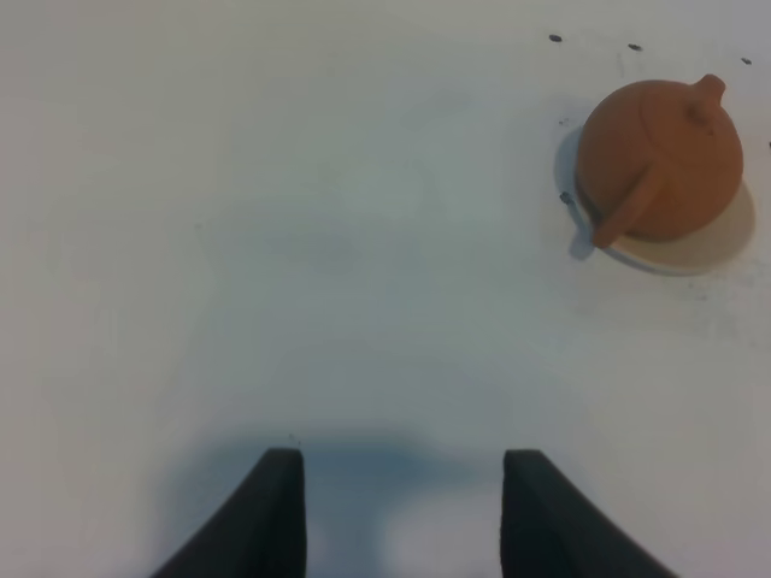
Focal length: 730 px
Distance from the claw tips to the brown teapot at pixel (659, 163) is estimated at 28 cm.
